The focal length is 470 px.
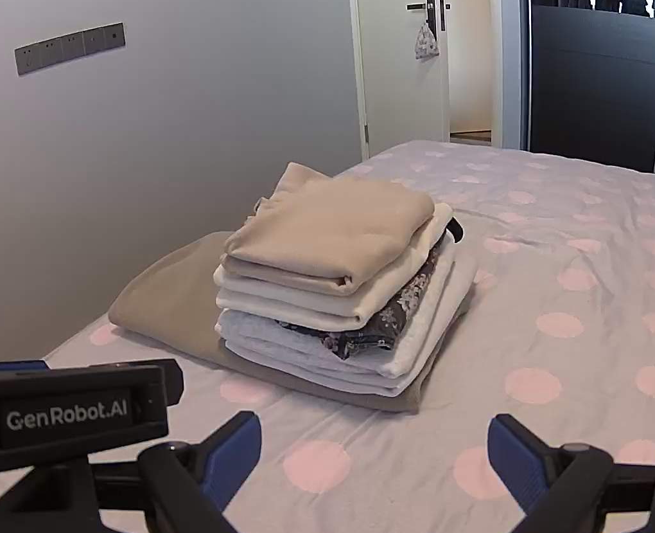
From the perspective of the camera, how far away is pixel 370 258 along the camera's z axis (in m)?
0.511

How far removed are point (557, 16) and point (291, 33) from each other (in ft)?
4.361

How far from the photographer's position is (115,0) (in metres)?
1.435

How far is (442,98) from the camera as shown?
216.6 cm

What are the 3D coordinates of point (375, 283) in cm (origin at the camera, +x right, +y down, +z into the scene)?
(5.1, 1.8, 51.0)

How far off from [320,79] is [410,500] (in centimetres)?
239.2

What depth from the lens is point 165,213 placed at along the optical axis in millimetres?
1884

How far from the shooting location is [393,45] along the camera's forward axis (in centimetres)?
234.4

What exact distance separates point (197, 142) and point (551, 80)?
1.747 m

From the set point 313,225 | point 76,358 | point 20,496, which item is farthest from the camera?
point 76,358

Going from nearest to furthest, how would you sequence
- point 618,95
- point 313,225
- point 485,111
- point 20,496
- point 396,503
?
point 20,496
point 396,503
point 313,225
point 618,95
point 485,111

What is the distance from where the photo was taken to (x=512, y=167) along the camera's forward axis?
1353 millimetres

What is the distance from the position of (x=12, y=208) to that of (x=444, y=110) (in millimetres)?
1889

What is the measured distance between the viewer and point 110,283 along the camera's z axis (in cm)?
172.3

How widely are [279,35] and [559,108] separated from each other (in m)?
1.455

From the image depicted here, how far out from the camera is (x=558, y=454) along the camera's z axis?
0.083 m

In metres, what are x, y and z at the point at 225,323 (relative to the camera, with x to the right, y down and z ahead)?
(-0.133, 0.072, 0.610)

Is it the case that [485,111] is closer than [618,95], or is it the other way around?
[618,95]

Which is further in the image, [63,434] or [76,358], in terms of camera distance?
[76,358]

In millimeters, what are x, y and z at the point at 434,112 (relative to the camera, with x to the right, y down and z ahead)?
(516, -769, 2274)

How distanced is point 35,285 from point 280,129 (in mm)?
1378

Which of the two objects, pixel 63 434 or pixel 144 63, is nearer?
pixel 63 434

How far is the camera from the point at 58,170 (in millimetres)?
1452
